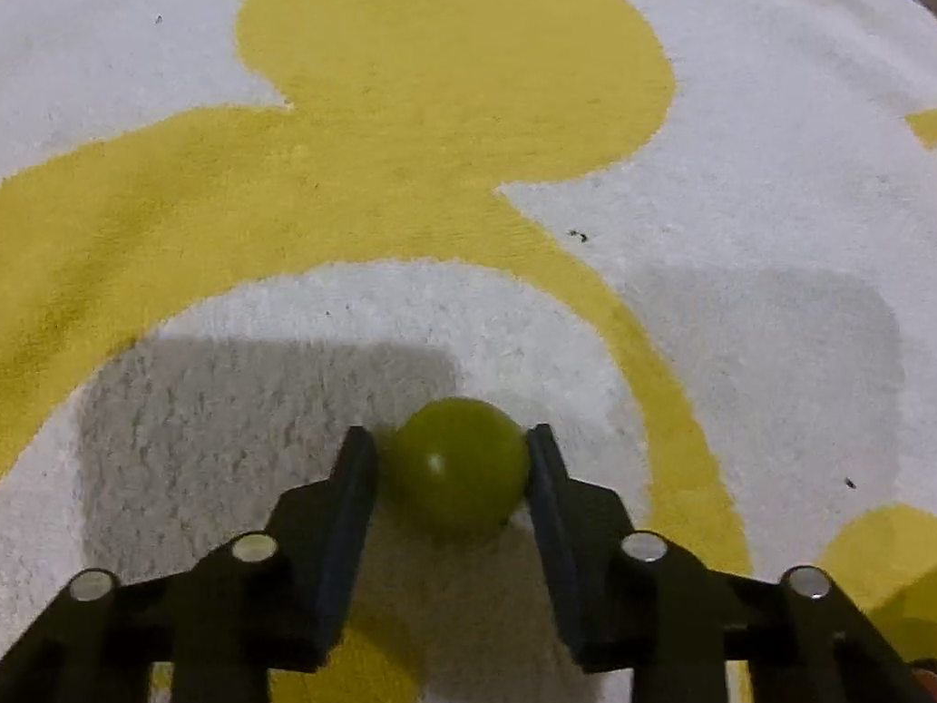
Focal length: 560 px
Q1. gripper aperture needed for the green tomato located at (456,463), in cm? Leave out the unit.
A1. 3.0

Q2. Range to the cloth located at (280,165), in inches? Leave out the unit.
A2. 5.7

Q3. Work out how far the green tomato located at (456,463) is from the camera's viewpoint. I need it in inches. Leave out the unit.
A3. 4.2

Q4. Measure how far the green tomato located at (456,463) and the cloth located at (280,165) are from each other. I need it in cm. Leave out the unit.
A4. 9.2

